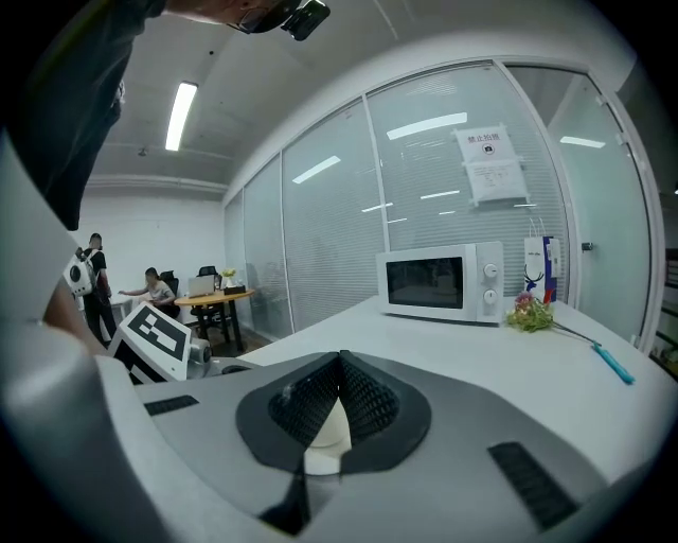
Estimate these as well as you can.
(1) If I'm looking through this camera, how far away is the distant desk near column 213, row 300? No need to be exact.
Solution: 52 inches
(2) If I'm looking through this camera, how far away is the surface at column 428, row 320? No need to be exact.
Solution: 20 inches
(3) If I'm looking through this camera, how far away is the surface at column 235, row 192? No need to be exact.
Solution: 93 inches
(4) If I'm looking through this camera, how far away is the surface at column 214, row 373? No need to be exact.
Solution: 5 inches
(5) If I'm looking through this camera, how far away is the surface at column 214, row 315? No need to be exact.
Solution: 86 inches
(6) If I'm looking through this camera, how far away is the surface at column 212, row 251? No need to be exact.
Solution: 107 inches
